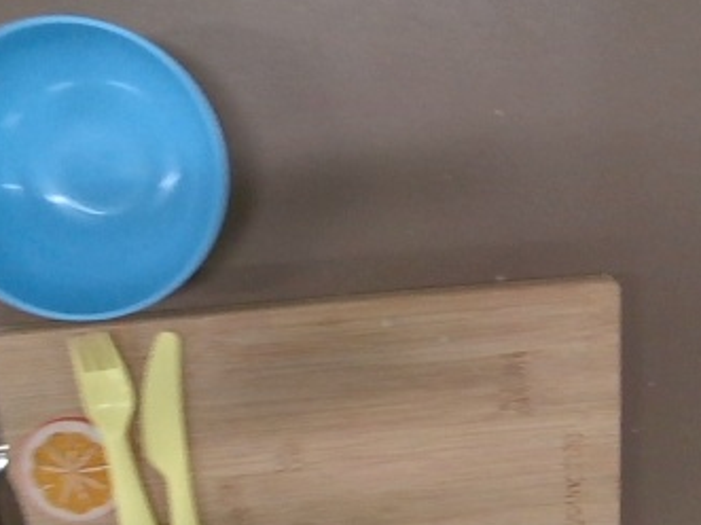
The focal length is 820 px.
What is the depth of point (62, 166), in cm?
39.6
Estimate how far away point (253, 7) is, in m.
0.397
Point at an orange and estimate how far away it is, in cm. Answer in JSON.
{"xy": [62, 462], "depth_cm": 42.8}
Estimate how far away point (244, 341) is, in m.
0.421
